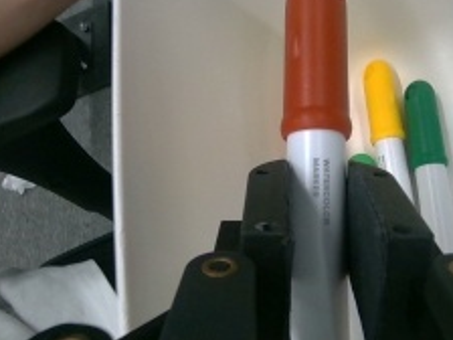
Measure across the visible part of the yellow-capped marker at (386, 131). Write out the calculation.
Real size ≈ 1.6 cm
Opposite edges: (371, 133), (403, 129)
Size in pixels = √((403 - 371)² + (133 - 129)²) = 32 px
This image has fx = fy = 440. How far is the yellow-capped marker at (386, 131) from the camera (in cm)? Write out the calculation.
Depth = focal length × real size / size in pixels = 440 × 1.6 / 32 = 22.0 cm
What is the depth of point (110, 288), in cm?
35.8
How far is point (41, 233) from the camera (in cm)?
116.8
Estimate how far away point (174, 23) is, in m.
0.15
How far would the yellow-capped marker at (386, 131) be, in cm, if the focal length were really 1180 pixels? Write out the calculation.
Depth = focal length × real size / size in pixels = 1180 × 1.6 / 32 = 59.0 cm
